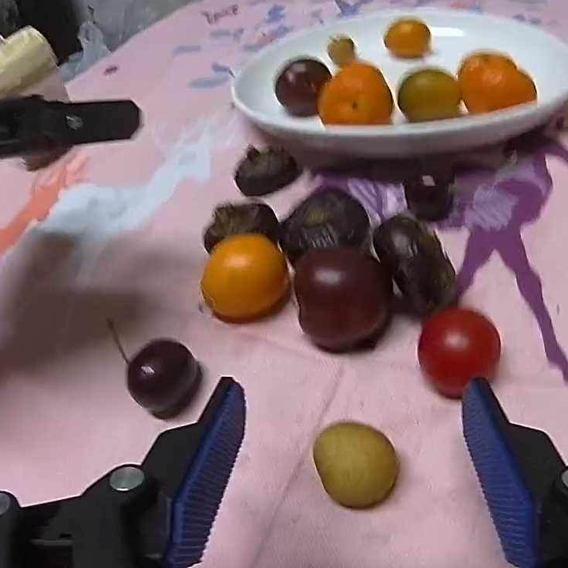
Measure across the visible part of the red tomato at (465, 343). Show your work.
Real size ~ 3.0 cm
Edge pixels: (421, 372), (493, 325)
Size in the image = sqrt((493 - 421)**2 + (372 - 325)**2) = 86 px
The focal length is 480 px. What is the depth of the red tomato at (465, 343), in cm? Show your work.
Depth = focal length * real size / size in the image = 480 * 3.0 / 86 = 16.7 cm
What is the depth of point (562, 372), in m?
0.164
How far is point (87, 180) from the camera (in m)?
0.325
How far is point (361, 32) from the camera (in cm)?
41.4
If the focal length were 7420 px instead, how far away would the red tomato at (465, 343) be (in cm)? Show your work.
Depth = focal length * real size / size in the image = 7420 * 3.0 / 86 = 258.8 cm
